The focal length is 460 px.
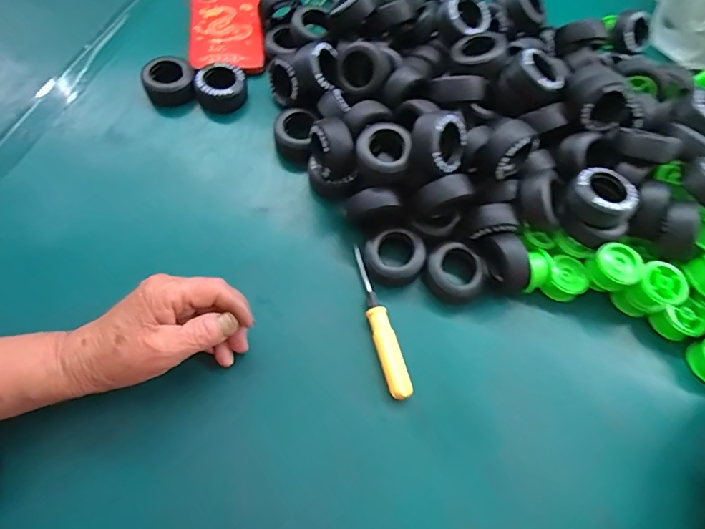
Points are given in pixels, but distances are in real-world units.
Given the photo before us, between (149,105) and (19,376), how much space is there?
0.271 metres

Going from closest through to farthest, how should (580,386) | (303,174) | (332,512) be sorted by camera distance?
(332,512) < (580,386) < (303,174)

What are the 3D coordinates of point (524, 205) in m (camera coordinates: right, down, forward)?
(0.136, -0.048, 0.365)

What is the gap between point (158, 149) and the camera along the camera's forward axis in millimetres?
418

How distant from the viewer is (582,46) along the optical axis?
42.6cm

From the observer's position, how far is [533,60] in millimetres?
390

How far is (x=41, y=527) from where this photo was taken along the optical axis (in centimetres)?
30.2

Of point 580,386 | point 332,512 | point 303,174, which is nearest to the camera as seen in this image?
point 332,512

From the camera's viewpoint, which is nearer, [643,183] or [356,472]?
[356,472]

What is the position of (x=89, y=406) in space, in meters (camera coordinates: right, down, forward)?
(-0.179, 0.095, 0.322)

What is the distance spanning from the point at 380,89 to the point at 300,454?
0.300m

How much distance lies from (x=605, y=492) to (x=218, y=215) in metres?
0.362

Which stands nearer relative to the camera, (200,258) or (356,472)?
(356,472)

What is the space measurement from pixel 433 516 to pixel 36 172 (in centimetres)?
41.9

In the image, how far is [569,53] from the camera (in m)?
0.431

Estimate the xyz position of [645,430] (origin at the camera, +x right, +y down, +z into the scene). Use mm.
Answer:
(222, 124, 366)

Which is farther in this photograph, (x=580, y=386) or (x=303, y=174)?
(x=303, y=174)

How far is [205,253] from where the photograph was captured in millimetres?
390

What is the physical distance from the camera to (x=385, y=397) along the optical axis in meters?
0.352

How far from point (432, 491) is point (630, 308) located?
0.734 feet

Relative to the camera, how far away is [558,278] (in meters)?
0.384

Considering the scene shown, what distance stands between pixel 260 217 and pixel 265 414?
0.162 m

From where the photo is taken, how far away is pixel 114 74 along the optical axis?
439mm
